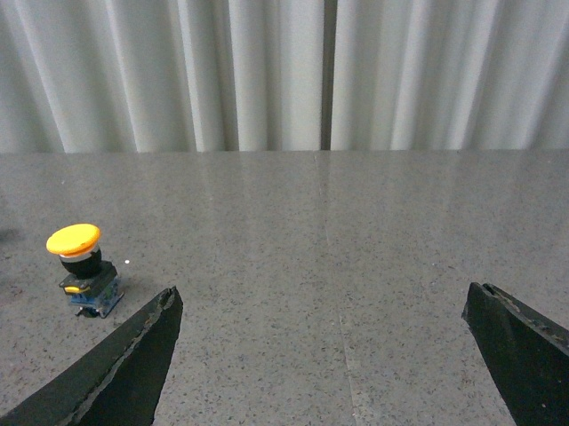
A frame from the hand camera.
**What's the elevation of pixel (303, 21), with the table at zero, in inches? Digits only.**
8.6

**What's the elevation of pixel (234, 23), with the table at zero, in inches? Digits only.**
8.5

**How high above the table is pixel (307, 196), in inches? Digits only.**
0.0

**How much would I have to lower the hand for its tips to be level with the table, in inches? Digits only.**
6.4

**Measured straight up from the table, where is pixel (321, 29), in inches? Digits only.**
8.1

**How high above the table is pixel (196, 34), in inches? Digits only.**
7.9

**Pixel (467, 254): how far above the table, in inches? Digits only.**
0.0

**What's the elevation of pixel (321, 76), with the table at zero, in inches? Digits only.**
5.1

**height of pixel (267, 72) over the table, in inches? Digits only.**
5.4

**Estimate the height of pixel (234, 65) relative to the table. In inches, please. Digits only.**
5.9

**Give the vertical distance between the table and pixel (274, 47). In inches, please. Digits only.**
7.0

